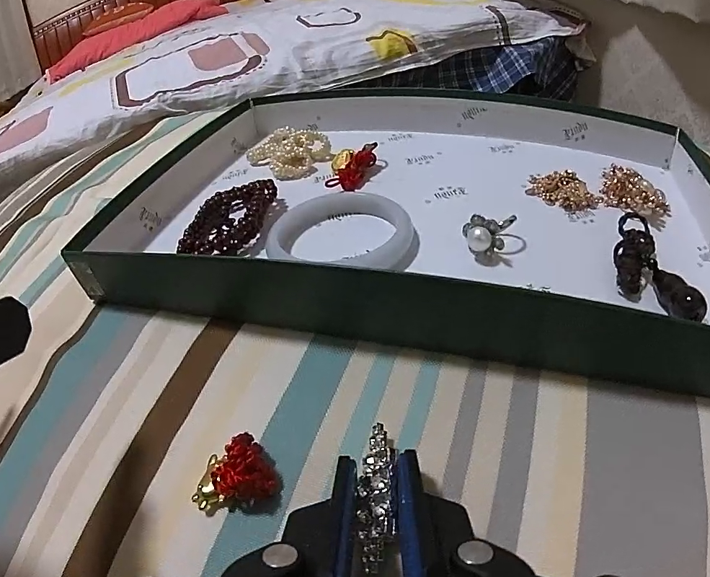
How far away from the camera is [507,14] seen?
0.718 metres

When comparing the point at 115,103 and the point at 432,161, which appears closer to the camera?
the point at 432,161

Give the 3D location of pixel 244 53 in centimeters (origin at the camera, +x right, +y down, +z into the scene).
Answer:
(-18.5, -40.3, 65.5)

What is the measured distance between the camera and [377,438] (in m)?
0.128

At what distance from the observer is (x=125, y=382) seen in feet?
0.541

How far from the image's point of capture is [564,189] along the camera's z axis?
0.725 ft

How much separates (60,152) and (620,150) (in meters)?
0.660

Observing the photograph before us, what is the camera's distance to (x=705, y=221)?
19.1 cm

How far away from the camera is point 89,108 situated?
565 mm

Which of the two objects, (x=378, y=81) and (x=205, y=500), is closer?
(x=205, y=500)

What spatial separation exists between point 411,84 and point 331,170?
1.783 ft

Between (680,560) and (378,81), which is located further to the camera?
(378,81)

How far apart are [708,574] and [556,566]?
0.052 m

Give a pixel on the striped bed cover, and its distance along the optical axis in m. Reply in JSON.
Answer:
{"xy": [532, 465], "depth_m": 0.117}

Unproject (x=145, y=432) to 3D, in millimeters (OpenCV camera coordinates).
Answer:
(-79, 51, 145)

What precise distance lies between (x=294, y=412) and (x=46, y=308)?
18.6cm

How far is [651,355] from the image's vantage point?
119 millimetres

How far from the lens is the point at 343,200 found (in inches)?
9.04
